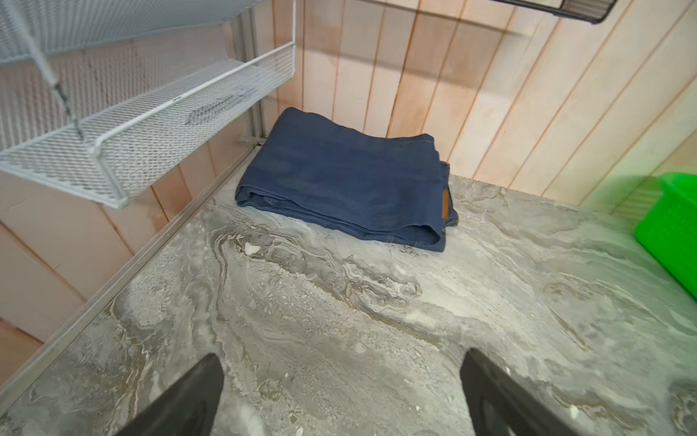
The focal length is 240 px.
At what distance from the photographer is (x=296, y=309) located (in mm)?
277

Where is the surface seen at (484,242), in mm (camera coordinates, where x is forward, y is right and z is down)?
(385, 226, 26)

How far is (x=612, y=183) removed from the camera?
474 millimetres

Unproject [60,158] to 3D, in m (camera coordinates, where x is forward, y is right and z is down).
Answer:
(0.192, -0.221, -0.050)

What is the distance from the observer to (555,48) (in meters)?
0.38

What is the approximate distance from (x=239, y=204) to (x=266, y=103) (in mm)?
266

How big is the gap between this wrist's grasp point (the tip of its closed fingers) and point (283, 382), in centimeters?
16.8

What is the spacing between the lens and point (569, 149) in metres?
0.46

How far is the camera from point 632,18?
344mm

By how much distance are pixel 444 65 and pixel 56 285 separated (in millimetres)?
606

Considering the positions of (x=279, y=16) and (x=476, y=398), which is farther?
(x=279, y=16)

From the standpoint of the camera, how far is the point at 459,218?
0.42 m

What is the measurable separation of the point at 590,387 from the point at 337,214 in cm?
33.6

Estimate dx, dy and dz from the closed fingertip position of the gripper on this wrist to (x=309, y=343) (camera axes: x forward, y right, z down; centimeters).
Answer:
(15.9, -3.2, 6.4)

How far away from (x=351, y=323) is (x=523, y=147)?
464 millimetres

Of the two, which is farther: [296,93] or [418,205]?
[296,93]

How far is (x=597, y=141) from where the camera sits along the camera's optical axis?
440 millimetres

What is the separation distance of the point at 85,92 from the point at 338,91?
0.37 metres

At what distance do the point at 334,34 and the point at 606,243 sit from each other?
57.8cm

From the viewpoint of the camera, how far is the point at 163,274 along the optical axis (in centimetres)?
28.7

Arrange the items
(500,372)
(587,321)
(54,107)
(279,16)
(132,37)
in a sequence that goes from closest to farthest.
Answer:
(500,372), (54,107), (132,37), (587,321), (279,16)

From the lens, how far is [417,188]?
386 mm

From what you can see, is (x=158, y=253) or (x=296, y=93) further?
(x=296, y=93)

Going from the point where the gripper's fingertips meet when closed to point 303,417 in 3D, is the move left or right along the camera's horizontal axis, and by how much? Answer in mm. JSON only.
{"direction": "left", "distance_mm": 32}

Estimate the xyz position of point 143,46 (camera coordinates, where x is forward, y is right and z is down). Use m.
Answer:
(0.268, -0.217, -0.184)

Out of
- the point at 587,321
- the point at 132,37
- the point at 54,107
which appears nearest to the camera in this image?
the point at 54,107

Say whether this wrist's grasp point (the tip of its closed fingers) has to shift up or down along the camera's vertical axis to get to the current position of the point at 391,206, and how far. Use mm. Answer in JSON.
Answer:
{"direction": "up", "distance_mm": 77}
